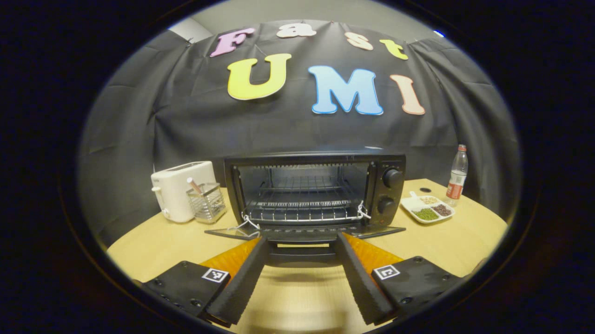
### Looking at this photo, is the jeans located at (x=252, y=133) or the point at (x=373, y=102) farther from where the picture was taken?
I'd need a view that shows the jeans, and this one doesn't.

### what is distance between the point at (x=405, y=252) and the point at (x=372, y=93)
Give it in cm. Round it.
It comes to 75cm.

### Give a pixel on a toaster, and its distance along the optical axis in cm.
(x=179, y=190), 31cm

